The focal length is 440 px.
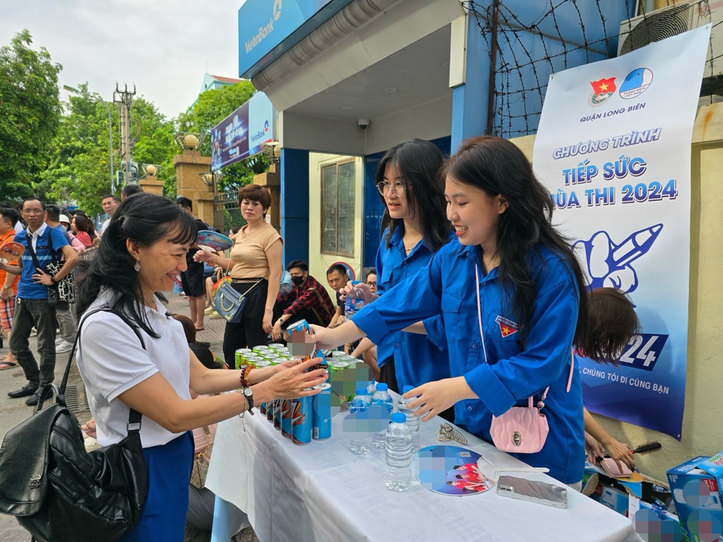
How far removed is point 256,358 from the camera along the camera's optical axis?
5.96 ft

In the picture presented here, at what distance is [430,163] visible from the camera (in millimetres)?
2092

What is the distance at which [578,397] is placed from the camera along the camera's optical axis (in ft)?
5.00

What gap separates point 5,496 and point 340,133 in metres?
5.85

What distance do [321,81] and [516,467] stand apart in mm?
4442

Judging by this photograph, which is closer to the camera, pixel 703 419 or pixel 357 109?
pixel 703 419

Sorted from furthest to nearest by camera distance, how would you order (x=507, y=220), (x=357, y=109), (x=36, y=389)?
(x=357, y=109) → (x=36, y=389) → (x=507, y=220)

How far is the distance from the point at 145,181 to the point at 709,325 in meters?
15.6

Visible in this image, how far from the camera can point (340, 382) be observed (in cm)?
182

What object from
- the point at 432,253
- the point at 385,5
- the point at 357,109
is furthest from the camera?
the point at 357,109

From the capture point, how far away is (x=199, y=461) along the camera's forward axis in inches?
98.7

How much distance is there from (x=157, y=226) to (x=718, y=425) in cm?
285

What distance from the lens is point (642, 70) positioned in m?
2.43

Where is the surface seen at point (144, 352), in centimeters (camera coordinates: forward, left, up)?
(135, 67, -25)

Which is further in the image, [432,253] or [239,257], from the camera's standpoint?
[239,257]

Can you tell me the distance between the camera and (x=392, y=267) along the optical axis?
231 cm

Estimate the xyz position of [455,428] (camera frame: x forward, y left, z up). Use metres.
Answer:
(1.62, -0.35, -0.59)

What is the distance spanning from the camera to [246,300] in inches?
147

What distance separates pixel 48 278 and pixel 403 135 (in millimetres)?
4432

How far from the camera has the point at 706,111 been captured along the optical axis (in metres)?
2.25

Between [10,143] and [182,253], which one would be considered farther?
[10,143]

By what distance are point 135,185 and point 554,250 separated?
513cm

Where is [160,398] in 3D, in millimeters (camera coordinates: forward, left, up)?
(1339, 617, -393)
